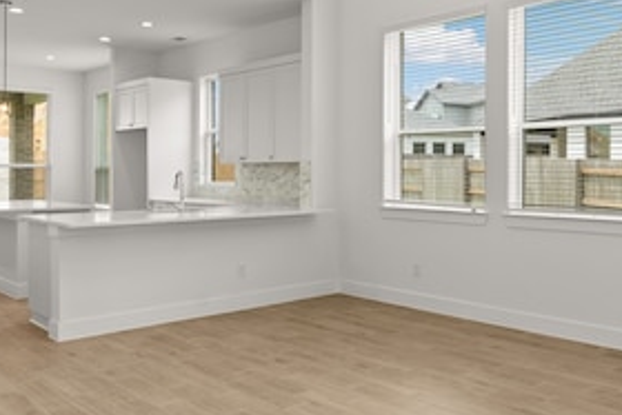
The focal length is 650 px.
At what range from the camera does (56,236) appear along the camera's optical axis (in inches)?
182

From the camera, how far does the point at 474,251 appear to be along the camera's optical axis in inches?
204

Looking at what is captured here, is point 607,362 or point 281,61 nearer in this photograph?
point 607,362

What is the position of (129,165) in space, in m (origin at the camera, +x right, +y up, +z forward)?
(-2.44, 0.59, 8.96)

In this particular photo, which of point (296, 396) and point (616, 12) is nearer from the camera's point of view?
point (296, 396)

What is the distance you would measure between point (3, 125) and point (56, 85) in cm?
102

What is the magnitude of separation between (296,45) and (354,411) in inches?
182

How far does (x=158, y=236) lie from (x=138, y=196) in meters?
4.21

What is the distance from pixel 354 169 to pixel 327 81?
90 cm

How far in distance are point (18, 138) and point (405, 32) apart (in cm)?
736

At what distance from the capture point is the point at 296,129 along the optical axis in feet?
21.7

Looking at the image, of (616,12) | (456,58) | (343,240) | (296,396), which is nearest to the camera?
(296,396)

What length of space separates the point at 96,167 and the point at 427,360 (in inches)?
315

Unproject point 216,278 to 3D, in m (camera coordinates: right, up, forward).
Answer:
(-0.78, -0.59, 5.53)

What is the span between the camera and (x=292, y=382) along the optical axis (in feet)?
12.3

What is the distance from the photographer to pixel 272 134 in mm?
6928

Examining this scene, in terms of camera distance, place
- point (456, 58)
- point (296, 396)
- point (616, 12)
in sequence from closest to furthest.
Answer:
point (296, 396) → point (616, 12) → point (456, 58)

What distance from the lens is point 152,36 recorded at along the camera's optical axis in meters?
7.89

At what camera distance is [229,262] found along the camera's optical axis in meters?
5.61

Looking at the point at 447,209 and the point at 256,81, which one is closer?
the point at 447,209

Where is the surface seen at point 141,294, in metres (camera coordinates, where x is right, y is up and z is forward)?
(-1.28, -0.65, 5.05)

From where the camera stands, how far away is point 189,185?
338 inches

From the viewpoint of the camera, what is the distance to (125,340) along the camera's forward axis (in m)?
4.67
